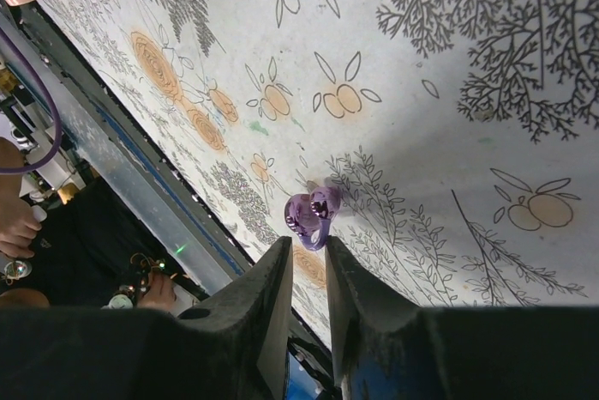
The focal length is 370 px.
Q: Jaw opening for the glossy purple earbud in centimetres?
A: around 1.9cm
Q: How far is the glossy purple earbud from where the picture was taken in centimetres?
A: around 15.3cm
